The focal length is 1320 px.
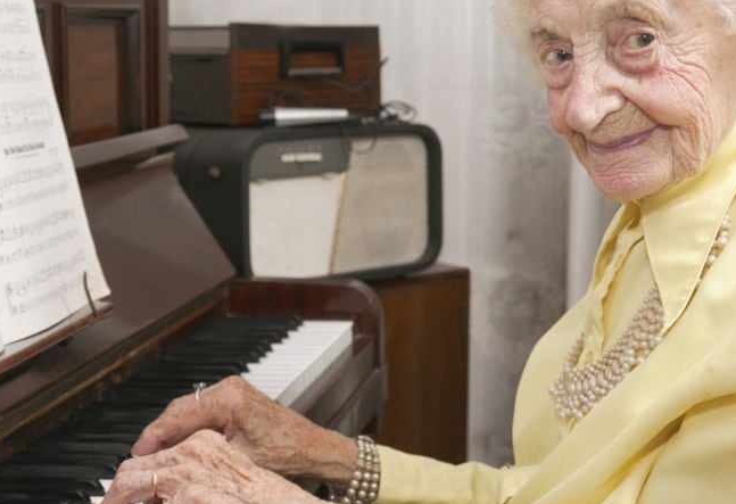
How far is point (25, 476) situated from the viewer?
4.91 feet

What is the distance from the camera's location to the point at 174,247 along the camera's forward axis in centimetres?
222

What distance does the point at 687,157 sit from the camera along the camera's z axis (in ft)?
4.55

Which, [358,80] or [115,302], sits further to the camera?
[358,80]

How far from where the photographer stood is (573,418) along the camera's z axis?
152cm

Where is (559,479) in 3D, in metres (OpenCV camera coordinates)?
(0.21, 0.24, 1.41)

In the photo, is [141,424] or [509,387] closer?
[141,424]

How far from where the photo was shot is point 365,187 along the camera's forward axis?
2.95m

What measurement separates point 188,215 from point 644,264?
104cm

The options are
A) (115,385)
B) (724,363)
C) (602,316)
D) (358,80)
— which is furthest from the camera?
(358,80)

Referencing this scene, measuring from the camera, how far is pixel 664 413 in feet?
4.09

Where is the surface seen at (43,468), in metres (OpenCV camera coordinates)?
(-0.37, 0.25, 1.52)

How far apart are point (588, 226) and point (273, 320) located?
40.7 inches

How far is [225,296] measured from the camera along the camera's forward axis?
239cm

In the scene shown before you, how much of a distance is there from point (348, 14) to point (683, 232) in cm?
219

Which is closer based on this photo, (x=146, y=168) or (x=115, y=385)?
(x=115, y=385)

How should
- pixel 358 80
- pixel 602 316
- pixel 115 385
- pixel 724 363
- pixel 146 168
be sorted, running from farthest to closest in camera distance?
pixel 358 80 > pixel 146 168 > pixel 115 385 > pixel 602 316 > pixel 724 363

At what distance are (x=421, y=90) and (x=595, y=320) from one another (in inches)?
78.0

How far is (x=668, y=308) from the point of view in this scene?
1355mm

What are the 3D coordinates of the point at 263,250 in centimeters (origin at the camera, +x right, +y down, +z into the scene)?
(-22, 0, 273)

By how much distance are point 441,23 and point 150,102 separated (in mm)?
1312

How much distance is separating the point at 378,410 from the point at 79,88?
2.59 ft

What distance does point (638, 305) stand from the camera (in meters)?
1.45
